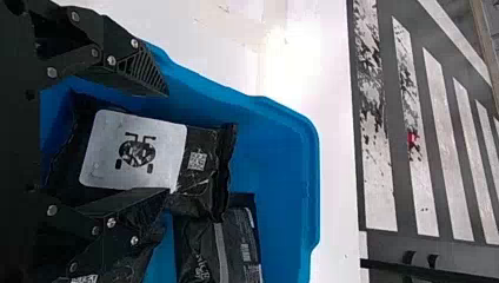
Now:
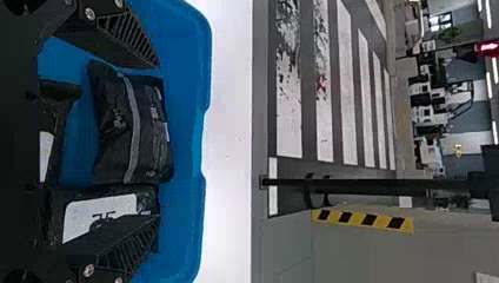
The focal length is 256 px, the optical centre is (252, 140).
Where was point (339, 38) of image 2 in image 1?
[430, 90]
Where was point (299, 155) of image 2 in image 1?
[394, 227]
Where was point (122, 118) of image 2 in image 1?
[206, 266]
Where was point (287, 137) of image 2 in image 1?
[378, 206]
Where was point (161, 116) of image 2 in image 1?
[254, 254]
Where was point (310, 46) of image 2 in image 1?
[397, 103]
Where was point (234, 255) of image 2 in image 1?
out of view
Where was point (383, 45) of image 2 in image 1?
[487, 92]
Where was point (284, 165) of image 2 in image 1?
[376, 241]
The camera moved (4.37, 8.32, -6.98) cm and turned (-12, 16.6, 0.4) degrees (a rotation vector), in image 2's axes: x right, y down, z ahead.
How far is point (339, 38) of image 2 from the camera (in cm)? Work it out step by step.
Match in image 1: (430, 90)
Lens distortion: small
Corrected for the turn = (430, 90) rotated by (12, -16.6, -0.4) degrees = (343, 41)
Shift in x = 343 - 339 = 4 px, too small to triangulate
Depth by eye ≈ 345.2 cm
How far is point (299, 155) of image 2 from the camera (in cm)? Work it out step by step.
Match in image 1: (394, 227)
Lens distortion: small
Corrected for the turn = (394, 227) rotated by (12, -16.6, -0.4) degrees = (305, 164)
Shift in y = 164 - 155 = 9 px, too small to triangulate
Depth by eye ≈ 227.9 cm
